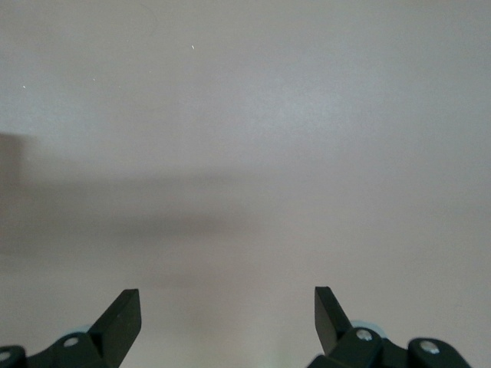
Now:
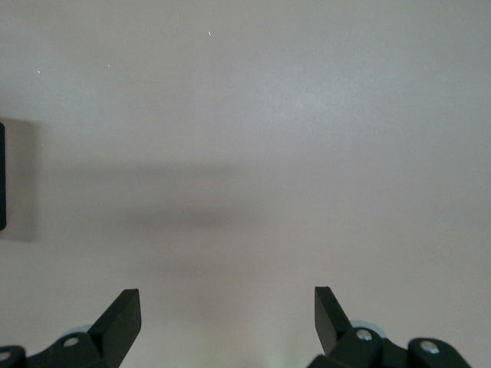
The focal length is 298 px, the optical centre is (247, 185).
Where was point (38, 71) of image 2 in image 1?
[24, 86]
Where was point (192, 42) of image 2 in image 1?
[175, 55]
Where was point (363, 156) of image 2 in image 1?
[346, 164]
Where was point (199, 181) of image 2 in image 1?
[185, 191]
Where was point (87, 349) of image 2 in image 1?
on the gripper
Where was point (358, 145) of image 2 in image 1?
[341, 152]
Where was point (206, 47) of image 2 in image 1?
[190, 60]
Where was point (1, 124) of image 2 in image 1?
out of view
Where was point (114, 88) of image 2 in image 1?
[100, 101]
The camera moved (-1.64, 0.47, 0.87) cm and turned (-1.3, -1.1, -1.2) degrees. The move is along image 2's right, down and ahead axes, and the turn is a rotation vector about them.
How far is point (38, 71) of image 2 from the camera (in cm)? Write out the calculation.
Match in image 1: (24, 86)
Lens distortion: small
With the camera's turn undone = (24, 86) rotated by (1.3, 1.1, 1.2) degrees = (33, 75)
Shift in x = 33 - 38 = -5 px, too small to triangulate
Estimated depth ≈ 55.8 cm
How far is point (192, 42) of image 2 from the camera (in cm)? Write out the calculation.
Match in image 1: (175, 55)
Lens distortion: small
With the camera's turn undone = (175, 55) rotated by (1.3, 1.1, 1.2) degrees = (183, 46)
Shift in x = 183 - 192 = -9 px, too small to triangulate
Estimated depth ≈ 53.9 cm
